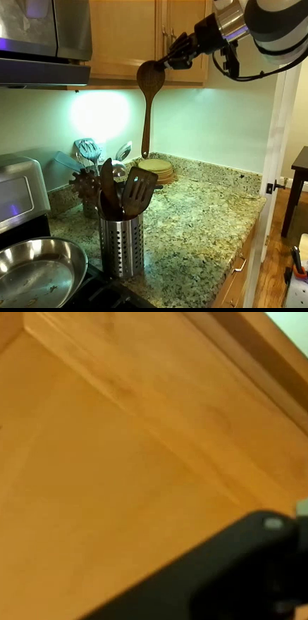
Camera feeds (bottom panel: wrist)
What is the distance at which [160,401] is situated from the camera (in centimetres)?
23.3

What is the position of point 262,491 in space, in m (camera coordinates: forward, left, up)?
(0.247, -0.052, -0.013)

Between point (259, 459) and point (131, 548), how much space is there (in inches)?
2.84

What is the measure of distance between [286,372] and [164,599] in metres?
0.182

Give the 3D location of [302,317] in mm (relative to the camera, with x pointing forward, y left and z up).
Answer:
(583, -172, 176)

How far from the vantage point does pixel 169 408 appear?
23.4 cm

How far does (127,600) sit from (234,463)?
154 millimetres

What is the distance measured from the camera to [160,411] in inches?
9.29

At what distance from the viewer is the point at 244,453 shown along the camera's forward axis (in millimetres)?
240

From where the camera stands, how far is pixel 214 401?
0.231 meters

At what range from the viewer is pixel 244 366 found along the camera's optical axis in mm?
231

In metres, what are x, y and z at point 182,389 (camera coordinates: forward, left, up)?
(0.229, -0.012, 0.034)

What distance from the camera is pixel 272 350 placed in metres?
0.252

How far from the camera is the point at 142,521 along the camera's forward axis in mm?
248

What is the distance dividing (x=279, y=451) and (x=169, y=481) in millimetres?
54

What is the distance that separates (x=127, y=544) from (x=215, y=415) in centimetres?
7.2

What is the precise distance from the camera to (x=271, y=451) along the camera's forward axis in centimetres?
24.1

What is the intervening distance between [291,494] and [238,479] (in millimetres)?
28
